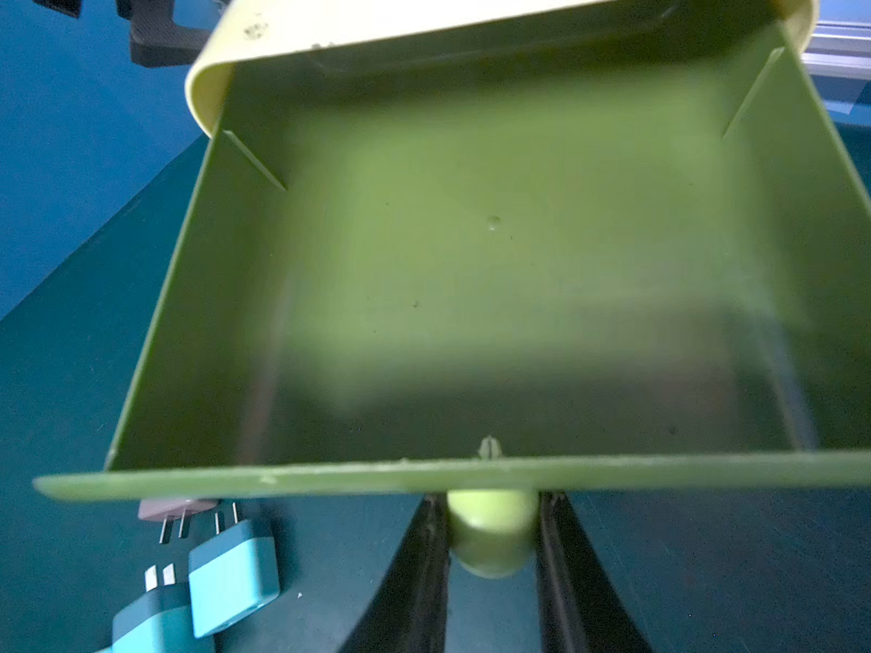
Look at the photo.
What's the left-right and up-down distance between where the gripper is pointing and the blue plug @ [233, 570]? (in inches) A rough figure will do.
Move 6 inches left and 6 inches down to align with the blue plug @ [233, 570].
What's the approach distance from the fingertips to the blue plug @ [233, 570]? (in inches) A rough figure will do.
I'd say 3 inches.
